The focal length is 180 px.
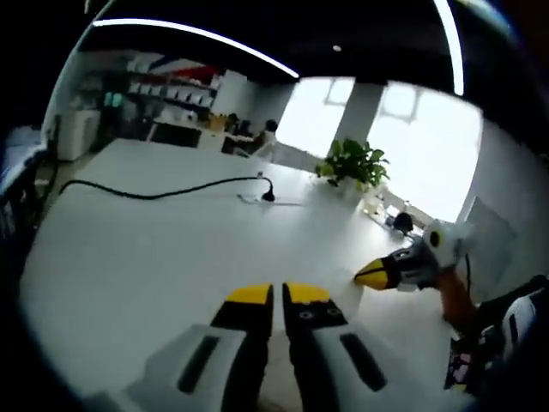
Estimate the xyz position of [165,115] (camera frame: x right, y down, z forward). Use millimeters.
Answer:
(-1843, -1416, 2207)

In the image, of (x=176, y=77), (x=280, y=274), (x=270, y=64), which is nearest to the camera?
(x=280, y=274)

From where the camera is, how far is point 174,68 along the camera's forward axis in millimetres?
3032

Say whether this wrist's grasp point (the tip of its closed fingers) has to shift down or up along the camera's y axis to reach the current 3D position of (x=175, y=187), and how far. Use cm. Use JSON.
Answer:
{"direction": "up", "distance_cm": 8.8}

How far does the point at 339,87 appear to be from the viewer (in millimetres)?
2933

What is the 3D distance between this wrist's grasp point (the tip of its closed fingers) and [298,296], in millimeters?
35

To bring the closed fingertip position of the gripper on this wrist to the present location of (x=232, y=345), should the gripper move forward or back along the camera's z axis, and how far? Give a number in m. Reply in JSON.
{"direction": "back", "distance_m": 0.074}

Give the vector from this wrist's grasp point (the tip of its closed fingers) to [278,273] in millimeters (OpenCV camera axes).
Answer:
(0, 51, 123)

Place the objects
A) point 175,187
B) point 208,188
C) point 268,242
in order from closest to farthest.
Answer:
point 268,242 → point 175,187 → point 208,188

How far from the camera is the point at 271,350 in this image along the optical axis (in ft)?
0.42

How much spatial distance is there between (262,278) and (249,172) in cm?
57.2

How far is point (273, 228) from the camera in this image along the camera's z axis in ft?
1.21

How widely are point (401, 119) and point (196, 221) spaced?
297.7cm

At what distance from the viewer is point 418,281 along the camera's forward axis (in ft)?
0.61

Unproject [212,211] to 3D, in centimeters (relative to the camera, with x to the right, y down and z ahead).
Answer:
(-13.6, 1.6, 34.1)

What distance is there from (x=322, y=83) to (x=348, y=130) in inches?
58.49

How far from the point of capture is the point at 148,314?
0.362 ft

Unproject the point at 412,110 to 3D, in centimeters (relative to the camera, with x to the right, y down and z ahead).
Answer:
(200.7, -141.5, 190.0)

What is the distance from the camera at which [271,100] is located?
449.0cm

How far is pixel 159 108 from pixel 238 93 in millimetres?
2296

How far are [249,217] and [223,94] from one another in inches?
199.51

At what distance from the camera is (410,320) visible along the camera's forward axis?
0.20m

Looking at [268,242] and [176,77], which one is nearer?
[268,242]

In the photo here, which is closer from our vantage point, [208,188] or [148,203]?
[148,203]

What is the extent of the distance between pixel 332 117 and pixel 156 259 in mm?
3584

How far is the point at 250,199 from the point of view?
47.3cm
